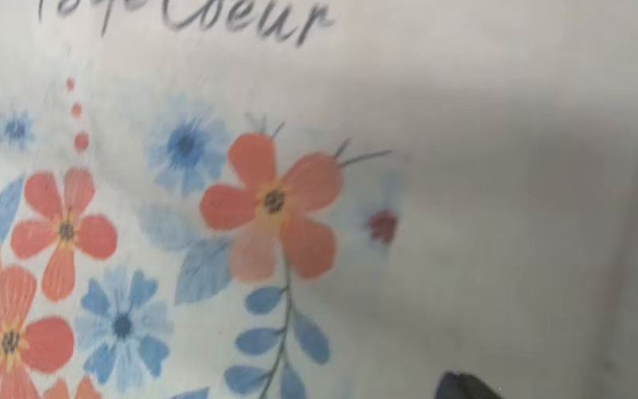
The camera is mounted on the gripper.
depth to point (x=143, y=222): 17.3 centimetres
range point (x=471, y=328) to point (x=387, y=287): 2.1 centimetres
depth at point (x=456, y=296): 15.2 centimetres
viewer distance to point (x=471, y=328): 15.1 centimetres
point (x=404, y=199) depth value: 15.5 centimetres
